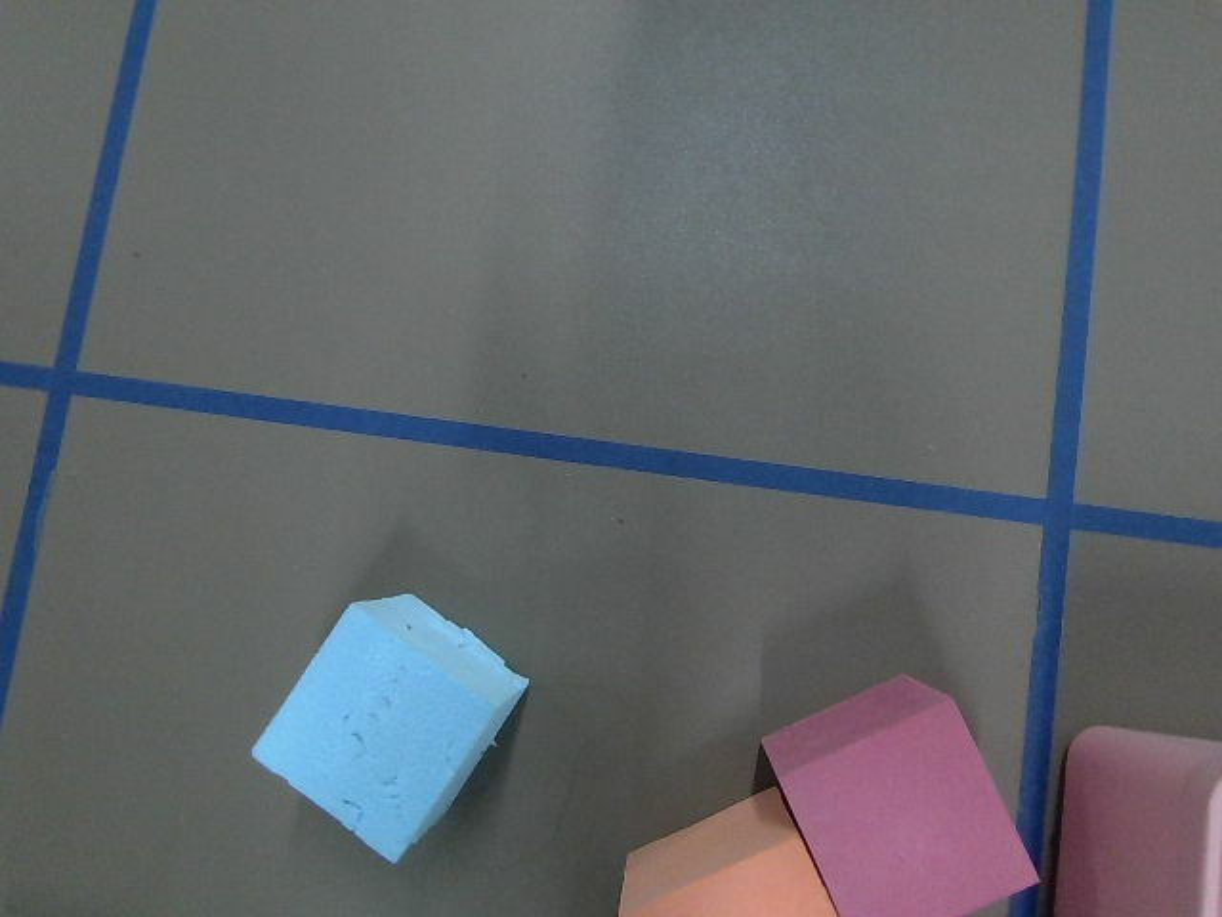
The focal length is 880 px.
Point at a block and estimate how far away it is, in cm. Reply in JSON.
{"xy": [392, 715], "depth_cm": 27.5}
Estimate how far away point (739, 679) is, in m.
0.34
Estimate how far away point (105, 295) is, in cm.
36.8
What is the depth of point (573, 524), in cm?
34.6
